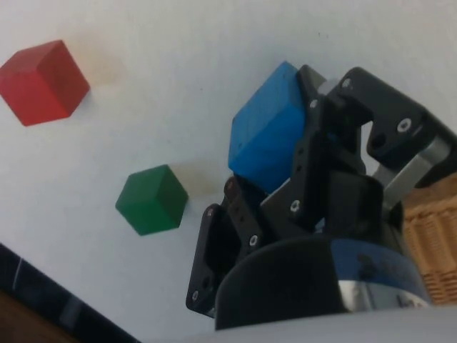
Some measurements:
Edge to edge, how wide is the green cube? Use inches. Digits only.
3.0
